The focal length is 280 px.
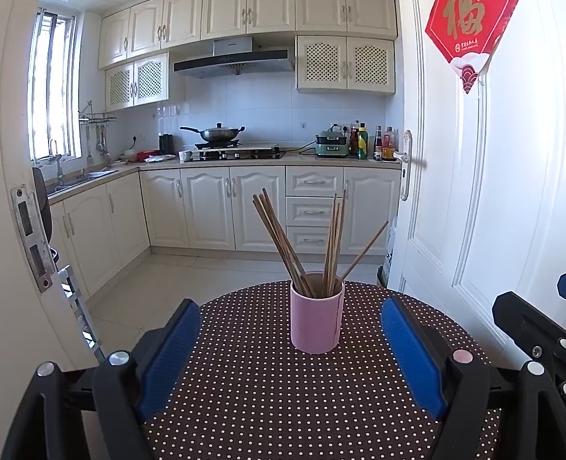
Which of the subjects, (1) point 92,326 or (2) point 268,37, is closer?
(1) point 92,326

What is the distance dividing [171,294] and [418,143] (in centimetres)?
160.4

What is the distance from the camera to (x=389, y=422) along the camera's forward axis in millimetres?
270

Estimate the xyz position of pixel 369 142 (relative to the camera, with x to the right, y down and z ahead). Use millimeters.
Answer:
(649, -656, 1985)

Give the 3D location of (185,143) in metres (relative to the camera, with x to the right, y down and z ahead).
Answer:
(-0.881, -0.779, 2.378)

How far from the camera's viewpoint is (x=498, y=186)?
44.4 centimetres

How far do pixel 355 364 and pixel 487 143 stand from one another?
51.0 cm

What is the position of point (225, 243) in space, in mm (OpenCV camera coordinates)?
(-437, 101, 2137)

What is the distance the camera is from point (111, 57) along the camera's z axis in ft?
5.882

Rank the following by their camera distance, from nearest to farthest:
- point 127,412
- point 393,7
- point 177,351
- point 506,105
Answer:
1. point 127,412
2. point 177,351
3. point 506,105
4. point 393,7

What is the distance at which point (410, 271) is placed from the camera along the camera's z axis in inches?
34.76

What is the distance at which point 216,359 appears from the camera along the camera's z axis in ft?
1.283

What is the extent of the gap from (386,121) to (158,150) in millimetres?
2033

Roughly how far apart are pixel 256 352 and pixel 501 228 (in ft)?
1.686

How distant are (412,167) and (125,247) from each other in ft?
6.291

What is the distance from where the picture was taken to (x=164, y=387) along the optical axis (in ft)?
0.261

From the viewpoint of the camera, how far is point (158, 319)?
1.437m

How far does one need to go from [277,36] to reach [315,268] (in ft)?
5.703

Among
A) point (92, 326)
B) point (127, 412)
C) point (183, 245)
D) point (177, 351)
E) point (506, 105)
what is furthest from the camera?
point (183, 245)

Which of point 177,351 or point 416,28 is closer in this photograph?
point 177,351

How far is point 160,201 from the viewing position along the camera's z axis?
2.063 meters

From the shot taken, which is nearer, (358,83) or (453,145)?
(453,145)

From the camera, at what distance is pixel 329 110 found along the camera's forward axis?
85.21 inches
